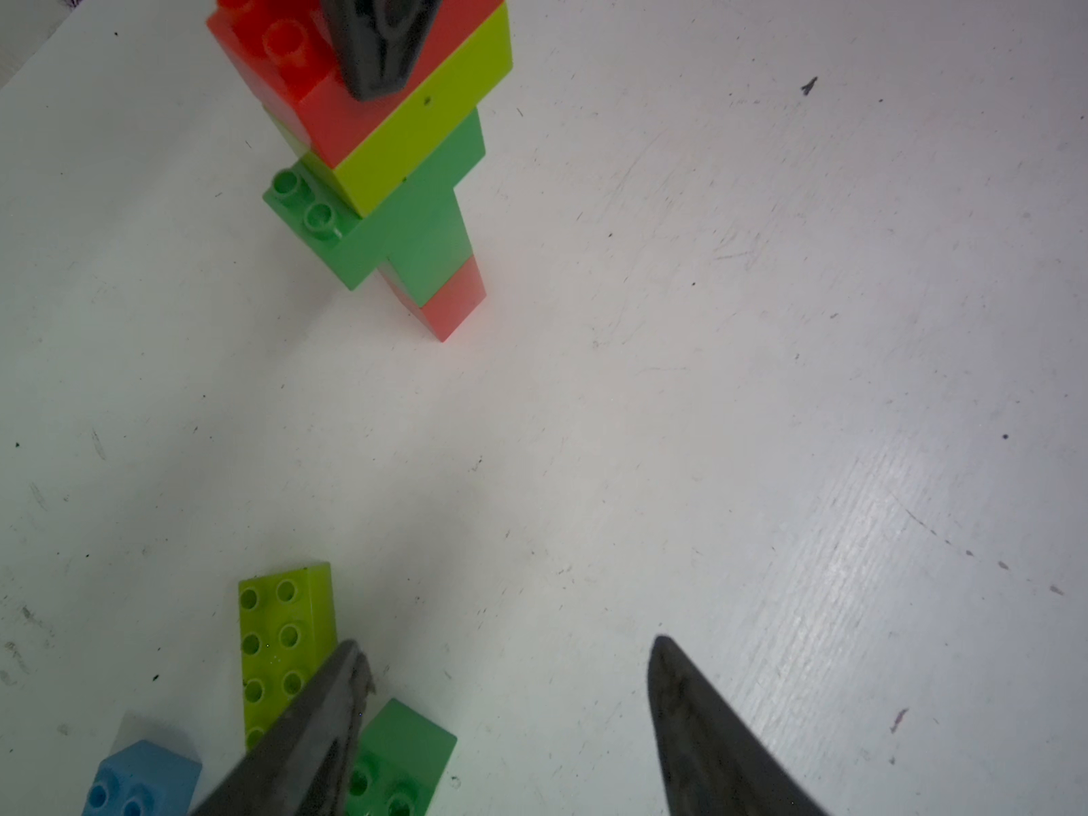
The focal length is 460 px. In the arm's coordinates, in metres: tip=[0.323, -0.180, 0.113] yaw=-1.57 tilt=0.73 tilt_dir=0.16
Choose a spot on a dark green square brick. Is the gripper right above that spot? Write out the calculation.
Dark green square brick: pixel (408, 749)
Going straight down, the gripper lands at: (544, 592)
Offset right in the picture ≈ -0.049 m
Offset up in the picture ≈ -0.047 m
Picture right, in the arm's axes = (cos(yaw), sin(yaw)) = (cos(-1.57), sin(-1.57)) = (0.001, -1.000)
Picture up, in the arm's axes = (-sin(yaw), cos(yaw)) = (1.000, 0.001)
Move = offset right · picture right + offset up · picture up = -0.049 · (0.001, -1.000) + (-0.047) · (1.000, 0.001) = (-0.047, 0.049) m
Goal = tip + move = (0.323, -0.180) + (-0.047, 0.049) = (0.276, -0.131) m
Length of the move = √((-0.047)² + 0.049²) = 0.068 m
Lined up (within 0.02 m)? 0.068 ≥ 0.02, so no
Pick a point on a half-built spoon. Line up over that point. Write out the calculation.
Half-built spoon: pixel (400, 177)
Going straight down, the gripper lands at: (544, 592)
Offset right in the picture ≈ -0.029 m
Offset up in the picture ≈ 0.109 m
Picture right, in the arm's axes = (cos(yaw), sin(yaw)) = (cos(-1.57), sin(-1.57)) = (0.001, -1.000)
Picture up, in the arm's axes = (-sin(yaw), cos(yaw)) = (1.000, 0.001)
Move = offset right · picture right + offset up · picture up = -0.029 · (0.001, -1.000) + 0.109 · (1.000, 0.001) = (0.109, 0.029) m
Goal = tip + move = (0.323, -0.180) + (0.109, 0.029) = (0.432, -0.151) m
Length of the move = √(0.109² + 0.029²) = 0.113 m
Already lined up (within 0.02 m)? 0.113 ≥ 0.02, so no
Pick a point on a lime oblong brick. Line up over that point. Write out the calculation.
Lime oblong brick: pixel (283, 650)
Going straight down, the gripper lands at: (544, 592)
Offset right in the picture ≈ -0.103 m
Offset up in the picture ≈ -0.019 m
Picture right, in the arm's axes = (cos(yaw), sin(yaw)) = (cos(-1.57), sin(-1.57)) = (0.001, -1.000)
Picture up, in the arm's axes = (-sin(yaw), cos(yaw)) = (1.000, 0.001)
Move = offset right · picture right + offset up · picture up = -0.103 · (0.001, -1.000) + (-0.019) · (1.000, 0.001) = (-0.019, 0.103) m
Goal = tip + move = (0.323, -0.180) + (-0.019, 0.103) = (0.304, -0.077) m
Length of the move = √((-0.019)² + 0.103²) = 0.105 m
Already lined up (within 0.02 m)? 0.105 ≥ 0.02, so no
